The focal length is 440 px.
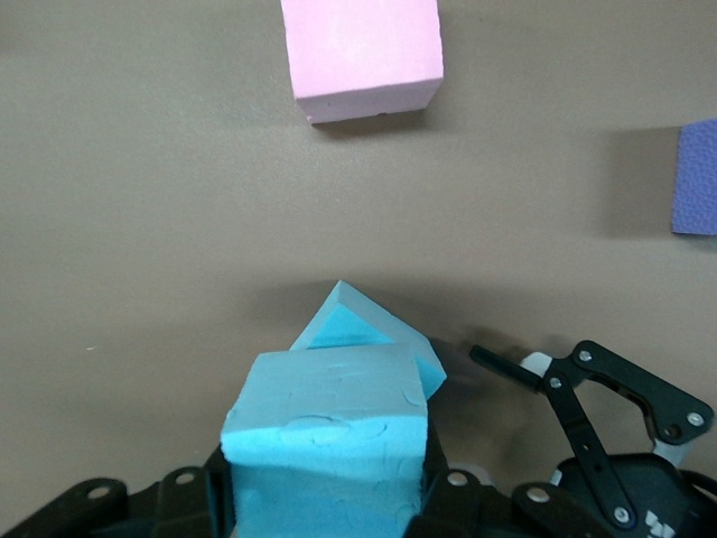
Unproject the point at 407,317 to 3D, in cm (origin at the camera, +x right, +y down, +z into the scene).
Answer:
(2.6, 2.5, 25.3)

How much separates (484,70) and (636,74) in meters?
0.09

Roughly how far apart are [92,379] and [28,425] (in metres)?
0.05

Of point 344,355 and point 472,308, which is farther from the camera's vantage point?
point 472,308

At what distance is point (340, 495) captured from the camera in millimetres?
123

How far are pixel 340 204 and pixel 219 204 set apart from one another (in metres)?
0.07

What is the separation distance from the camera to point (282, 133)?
0.24m

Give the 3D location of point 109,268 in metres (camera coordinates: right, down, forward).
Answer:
(-0.143, -0.003, 0.245)

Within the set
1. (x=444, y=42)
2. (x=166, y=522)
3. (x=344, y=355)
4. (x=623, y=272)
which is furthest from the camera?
(x=623, y=272)

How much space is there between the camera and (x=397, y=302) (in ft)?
0.82

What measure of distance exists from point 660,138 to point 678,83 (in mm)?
30

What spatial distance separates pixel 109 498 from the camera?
10.4cm

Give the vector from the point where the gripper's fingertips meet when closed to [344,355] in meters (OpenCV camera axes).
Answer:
(0.004, -0.031, 0.004)

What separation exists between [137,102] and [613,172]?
266 millimetres

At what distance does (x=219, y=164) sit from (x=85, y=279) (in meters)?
0.10

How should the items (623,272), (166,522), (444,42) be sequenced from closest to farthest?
(166,522), (444,42), (623,272)

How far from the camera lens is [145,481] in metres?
0.26

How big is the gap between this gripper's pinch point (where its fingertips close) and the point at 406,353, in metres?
0.04

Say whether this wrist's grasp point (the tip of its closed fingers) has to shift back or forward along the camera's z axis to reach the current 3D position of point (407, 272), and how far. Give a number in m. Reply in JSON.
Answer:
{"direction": "forward", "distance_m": 0.085}

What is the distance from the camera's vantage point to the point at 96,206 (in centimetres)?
23.9

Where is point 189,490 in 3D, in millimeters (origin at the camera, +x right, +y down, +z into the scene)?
(-43, 54, 108)

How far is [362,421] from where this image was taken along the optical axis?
0.12 meters

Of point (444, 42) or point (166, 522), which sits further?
point (444, 42)

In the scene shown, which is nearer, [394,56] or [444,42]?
[394,56]

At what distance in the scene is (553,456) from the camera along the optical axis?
269 millimetres

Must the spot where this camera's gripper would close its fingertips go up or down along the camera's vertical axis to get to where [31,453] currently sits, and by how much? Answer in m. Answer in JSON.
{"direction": "down", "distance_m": 0.046}

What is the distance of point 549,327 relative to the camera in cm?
25.6
